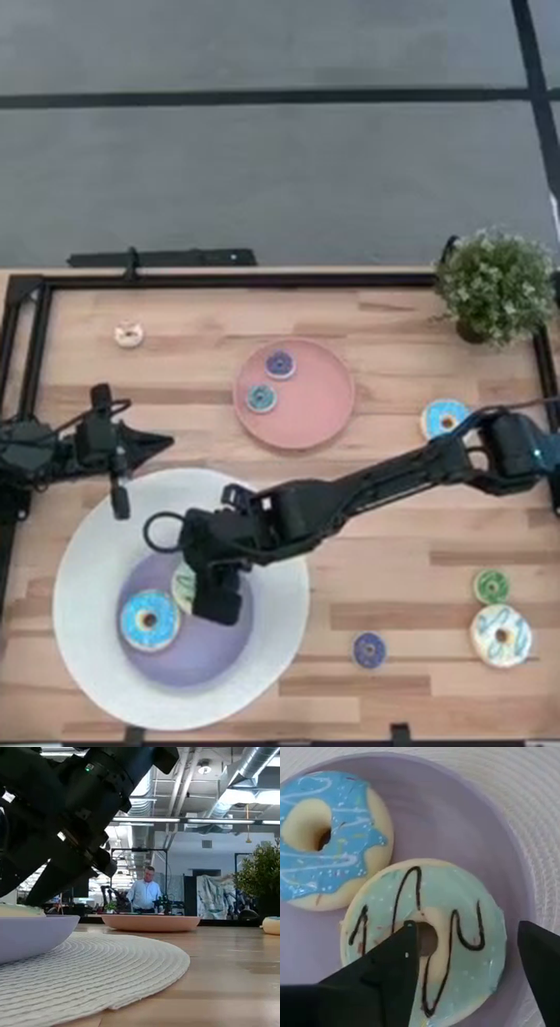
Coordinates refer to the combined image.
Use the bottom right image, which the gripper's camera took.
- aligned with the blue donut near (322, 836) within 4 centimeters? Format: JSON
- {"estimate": false}
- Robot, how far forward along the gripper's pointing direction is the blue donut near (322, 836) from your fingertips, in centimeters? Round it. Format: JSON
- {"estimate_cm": 4}
